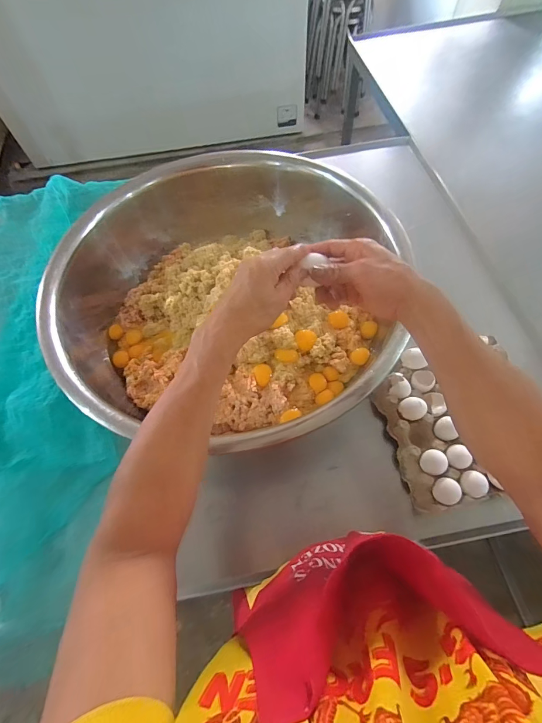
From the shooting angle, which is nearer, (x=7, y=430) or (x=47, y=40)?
(x=7, y=430)

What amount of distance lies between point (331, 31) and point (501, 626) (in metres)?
2.78

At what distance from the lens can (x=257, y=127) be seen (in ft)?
7.89

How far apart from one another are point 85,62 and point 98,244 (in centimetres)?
219.8

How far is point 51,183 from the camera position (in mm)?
966

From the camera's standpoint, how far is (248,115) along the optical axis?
235.0 cm

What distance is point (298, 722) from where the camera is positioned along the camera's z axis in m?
0.18

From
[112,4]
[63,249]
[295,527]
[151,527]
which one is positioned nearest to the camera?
[151,527]

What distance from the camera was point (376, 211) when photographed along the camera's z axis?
0.66 metres

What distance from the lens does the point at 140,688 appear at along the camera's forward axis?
21.9 centimetres

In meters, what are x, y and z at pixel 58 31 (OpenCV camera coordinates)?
(-1.200, -1.858, 1.910)

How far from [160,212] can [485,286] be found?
31.38 inches

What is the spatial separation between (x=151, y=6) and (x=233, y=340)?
2.60 metres

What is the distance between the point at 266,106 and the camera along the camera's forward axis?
2.27 m

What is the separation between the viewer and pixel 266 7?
1846mm

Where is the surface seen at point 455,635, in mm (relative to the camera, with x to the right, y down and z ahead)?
(119, 177, 219)

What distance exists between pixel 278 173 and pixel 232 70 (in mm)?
2049

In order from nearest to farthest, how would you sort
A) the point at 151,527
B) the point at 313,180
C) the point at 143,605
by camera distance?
the point at 143,605, the point at 151,527, the point at 313,180

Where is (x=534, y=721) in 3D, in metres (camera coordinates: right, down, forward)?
(0.124, 0.170, 0.160)

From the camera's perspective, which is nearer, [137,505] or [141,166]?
[137,505]

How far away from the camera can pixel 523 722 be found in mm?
157

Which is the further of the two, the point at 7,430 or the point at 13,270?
the point at 13,270

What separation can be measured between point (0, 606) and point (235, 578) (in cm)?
43.2
